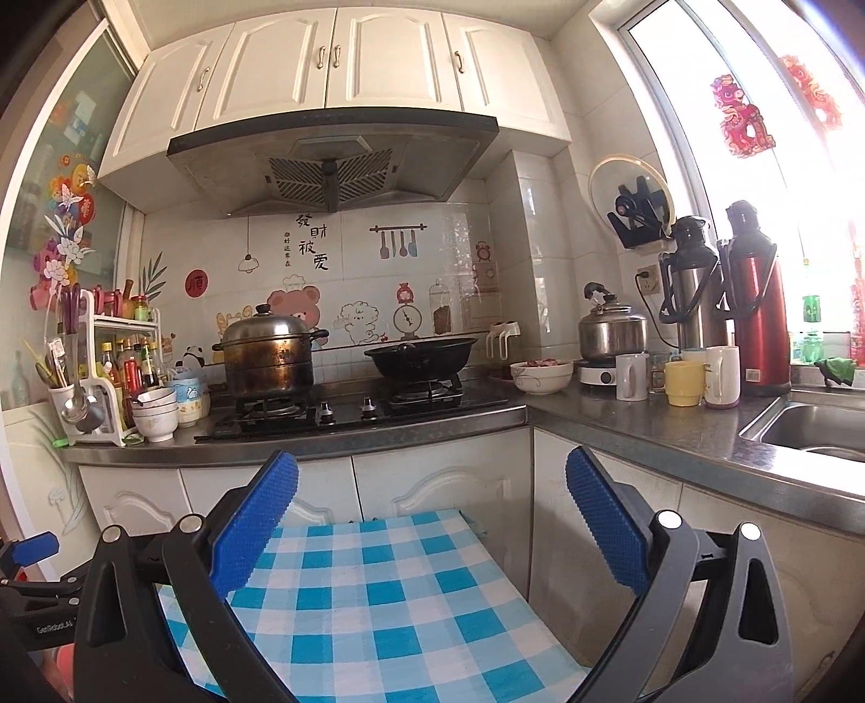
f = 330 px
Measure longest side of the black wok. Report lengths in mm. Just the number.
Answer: 254
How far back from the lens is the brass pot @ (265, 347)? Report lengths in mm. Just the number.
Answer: 740
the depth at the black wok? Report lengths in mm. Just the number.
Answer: 846
